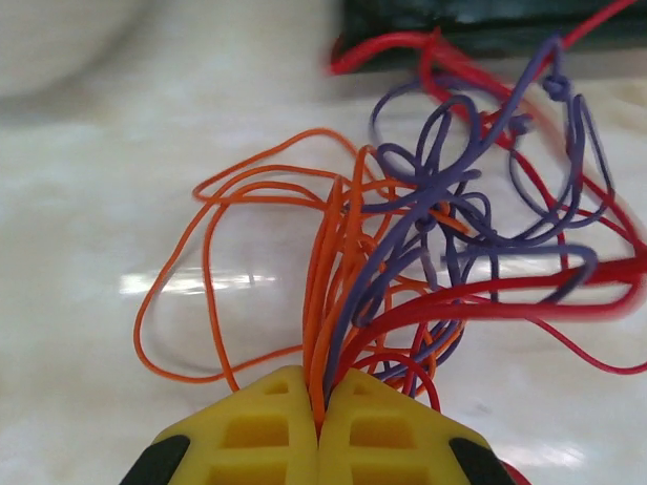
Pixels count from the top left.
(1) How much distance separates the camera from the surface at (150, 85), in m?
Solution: 0.137 metres
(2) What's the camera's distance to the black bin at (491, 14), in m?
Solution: 0.133 metres
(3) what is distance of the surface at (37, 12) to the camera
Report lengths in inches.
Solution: 5.4 inches
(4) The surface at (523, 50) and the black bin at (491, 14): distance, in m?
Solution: 0.017 metres
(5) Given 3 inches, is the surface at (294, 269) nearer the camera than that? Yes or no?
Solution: No
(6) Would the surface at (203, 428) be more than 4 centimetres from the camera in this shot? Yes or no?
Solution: Yes
